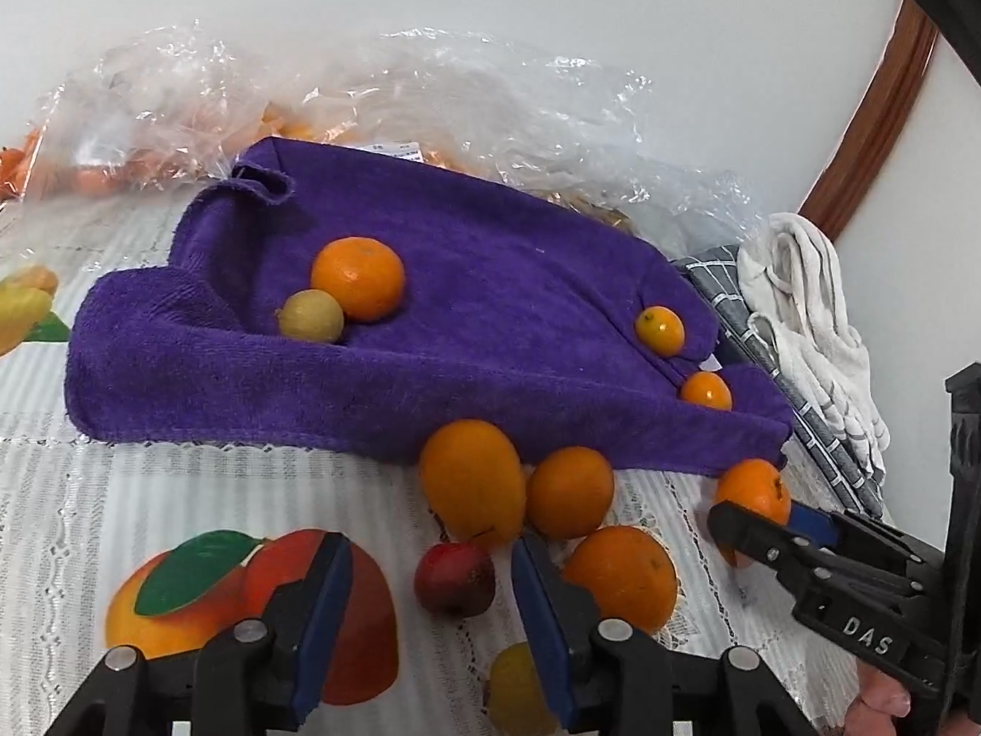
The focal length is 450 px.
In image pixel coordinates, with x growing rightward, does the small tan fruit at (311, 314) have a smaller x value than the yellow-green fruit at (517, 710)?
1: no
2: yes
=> 2
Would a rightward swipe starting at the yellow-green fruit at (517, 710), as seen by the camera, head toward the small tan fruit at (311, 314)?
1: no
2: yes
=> 1
